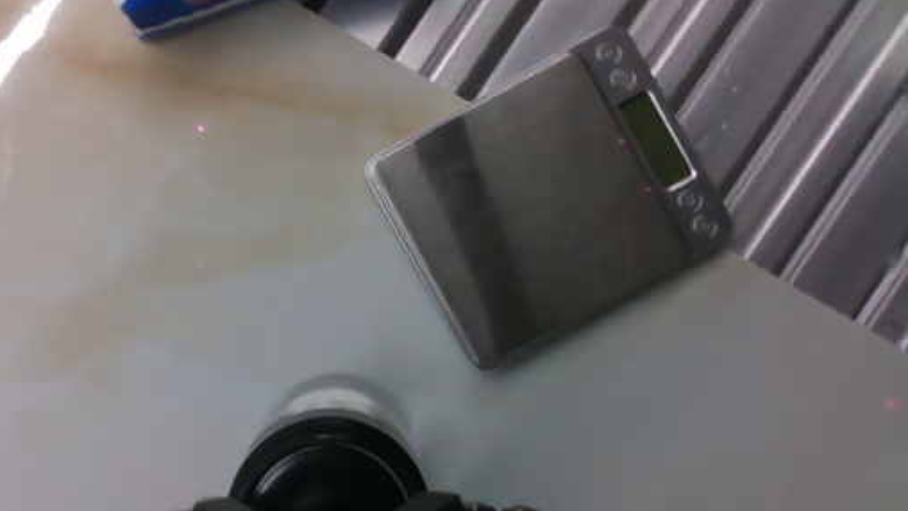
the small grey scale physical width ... 125 millimeters
